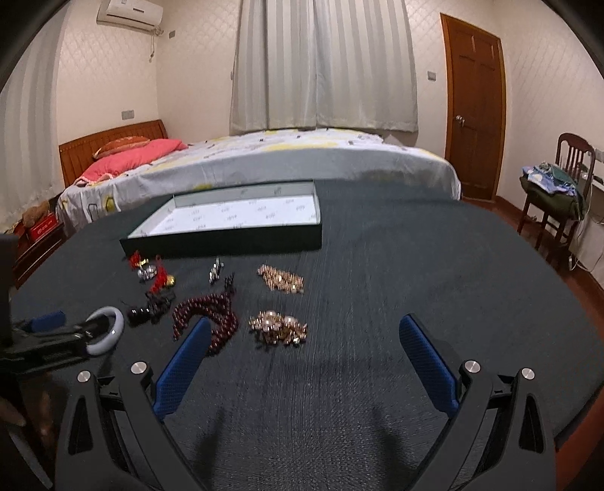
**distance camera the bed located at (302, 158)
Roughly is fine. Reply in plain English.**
0.65 m.

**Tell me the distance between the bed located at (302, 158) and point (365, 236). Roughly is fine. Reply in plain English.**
They're about 0.43 m apart.

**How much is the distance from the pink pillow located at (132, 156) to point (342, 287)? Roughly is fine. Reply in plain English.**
Close to 1.57 m.

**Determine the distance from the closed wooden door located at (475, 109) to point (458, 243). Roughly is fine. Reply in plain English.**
Approximately 2.38 m.

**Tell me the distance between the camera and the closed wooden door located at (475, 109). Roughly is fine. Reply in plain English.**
Its depth is about 1.49 m.

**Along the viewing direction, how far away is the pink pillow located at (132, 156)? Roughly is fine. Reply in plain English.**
The pink pillow located at (132, 156) sits about 1.08 m away.

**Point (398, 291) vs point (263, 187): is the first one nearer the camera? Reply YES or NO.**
YES

